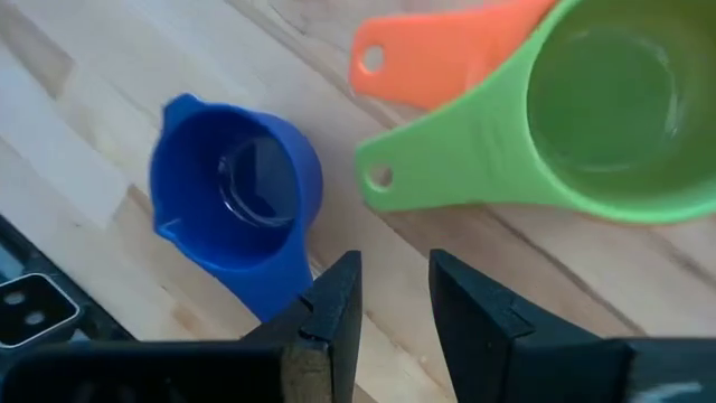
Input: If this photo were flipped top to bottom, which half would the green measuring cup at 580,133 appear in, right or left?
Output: right
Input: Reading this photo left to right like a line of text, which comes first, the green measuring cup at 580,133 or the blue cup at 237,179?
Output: the blue cup
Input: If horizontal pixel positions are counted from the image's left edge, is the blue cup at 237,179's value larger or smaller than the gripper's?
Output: smaller
